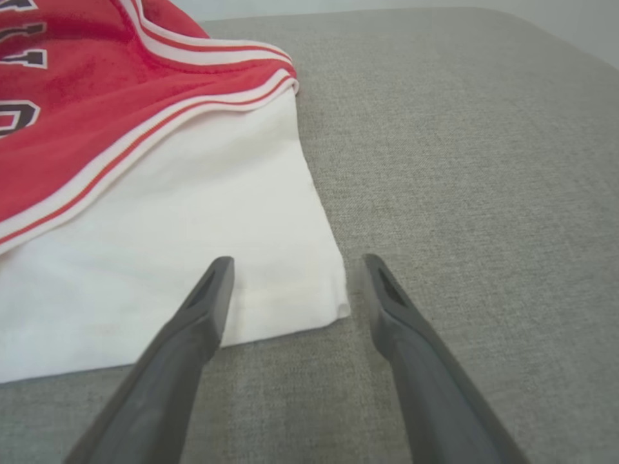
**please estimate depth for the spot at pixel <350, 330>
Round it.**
That's 0.11 m.

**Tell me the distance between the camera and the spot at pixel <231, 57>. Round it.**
0.19 m.

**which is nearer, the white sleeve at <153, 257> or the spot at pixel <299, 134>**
The white sleeve at <153, 257> is in front.

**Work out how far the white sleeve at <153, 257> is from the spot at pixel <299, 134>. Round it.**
0.10 m or so.

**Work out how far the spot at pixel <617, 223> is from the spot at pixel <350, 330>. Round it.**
It comes to 0.13 m.

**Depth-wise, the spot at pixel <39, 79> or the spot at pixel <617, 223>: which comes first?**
The spot at pixel <617, 223>, it seems.

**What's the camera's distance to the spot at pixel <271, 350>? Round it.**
Estimated at 0.11 m.

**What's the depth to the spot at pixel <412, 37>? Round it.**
Around 0.27 m.

